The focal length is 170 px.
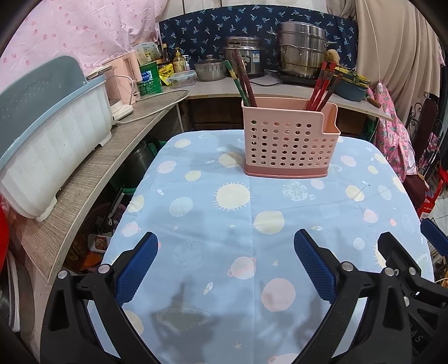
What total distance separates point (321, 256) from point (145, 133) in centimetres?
48.7

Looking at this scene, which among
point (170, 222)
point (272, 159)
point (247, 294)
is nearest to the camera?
point (247, 294)

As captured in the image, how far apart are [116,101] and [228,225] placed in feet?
2.041

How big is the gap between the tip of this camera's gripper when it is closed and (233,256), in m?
0.131

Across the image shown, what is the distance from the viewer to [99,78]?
284 mm

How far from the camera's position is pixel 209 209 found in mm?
302

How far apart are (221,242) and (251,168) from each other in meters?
0.163

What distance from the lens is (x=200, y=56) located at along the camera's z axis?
1.045 meters

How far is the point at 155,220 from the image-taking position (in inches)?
11.48

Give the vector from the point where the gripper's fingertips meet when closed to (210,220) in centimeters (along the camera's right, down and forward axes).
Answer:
(-2.2, 3.1, 15.4)

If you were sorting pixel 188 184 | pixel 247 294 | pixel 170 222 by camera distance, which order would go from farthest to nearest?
pixel 188 184 > pixel 170 222 > pixel 247 294

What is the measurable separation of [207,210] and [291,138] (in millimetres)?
196

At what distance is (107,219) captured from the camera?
558mm

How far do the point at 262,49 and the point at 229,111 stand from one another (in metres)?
0.459

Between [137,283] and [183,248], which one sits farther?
[183,248]

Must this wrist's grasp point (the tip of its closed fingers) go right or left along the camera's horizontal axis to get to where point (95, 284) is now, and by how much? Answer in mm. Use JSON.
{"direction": "left", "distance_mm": 57}

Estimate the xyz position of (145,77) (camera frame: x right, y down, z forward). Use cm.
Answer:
(-37.3, -49.8, 65.1)

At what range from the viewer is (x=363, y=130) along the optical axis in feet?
2.427

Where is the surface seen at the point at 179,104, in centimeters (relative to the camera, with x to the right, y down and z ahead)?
(-22.4, -38.2, 78.0)

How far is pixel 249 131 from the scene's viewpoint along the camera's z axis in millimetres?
289

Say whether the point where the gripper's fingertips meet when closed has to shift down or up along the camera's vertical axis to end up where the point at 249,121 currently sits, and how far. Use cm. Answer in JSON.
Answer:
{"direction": "up", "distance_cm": 13.6}

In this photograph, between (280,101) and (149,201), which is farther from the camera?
(149,201)

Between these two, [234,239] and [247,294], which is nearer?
[247,294]

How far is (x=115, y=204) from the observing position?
557 mm

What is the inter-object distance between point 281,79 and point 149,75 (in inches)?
27.08

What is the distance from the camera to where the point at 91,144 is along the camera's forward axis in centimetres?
33.8

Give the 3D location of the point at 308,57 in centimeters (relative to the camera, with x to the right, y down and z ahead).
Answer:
(43.0, -63.6, 63.0)
